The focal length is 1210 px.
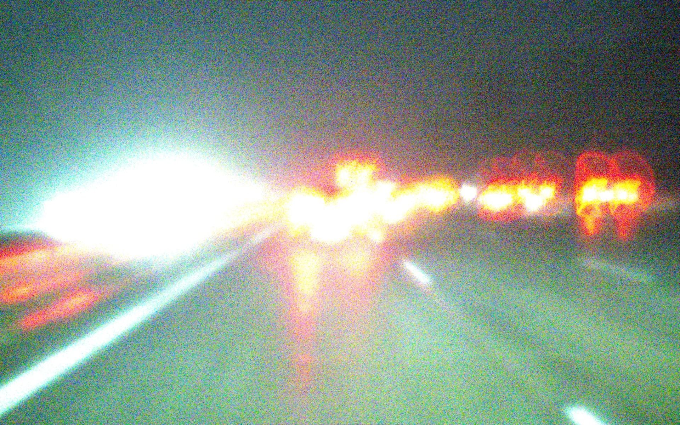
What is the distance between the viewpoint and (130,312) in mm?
14667

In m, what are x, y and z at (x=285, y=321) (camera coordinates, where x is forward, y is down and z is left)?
(14.09, 1.31, 0.61)

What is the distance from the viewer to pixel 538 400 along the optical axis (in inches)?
345

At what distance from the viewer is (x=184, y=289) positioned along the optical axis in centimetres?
1862

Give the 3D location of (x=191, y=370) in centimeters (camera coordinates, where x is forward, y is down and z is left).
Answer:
(1005, 134, 121)

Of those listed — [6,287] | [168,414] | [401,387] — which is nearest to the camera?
[168,414]

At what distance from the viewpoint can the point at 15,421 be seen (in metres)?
7.95

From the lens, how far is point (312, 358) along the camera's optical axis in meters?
10.7

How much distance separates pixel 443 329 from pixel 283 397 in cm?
456

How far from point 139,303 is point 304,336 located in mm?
3757

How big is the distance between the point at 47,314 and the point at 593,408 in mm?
8085

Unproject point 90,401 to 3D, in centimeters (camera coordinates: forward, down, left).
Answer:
(868, 137, 177)

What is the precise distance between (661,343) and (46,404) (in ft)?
20.3

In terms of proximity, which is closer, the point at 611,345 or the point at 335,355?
the point at 335,355

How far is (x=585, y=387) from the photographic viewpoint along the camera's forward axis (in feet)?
30.2

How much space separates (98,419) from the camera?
8088mm

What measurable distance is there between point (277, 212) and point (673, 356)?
18.5 meters

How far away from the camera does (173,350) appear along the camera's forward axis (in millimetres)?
11545

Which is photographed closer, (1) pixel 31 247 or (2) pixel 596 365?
(2) pixel 596 365

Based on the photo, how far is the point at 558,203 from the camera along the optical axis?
79458mm

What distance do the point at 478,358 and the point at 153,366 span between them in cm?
288

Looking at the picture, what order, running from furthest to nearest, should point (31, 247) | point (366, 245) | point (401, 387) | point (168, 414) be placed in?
point (366, 245)
point (31, 247)
point (401, 387)
point (168, 414)
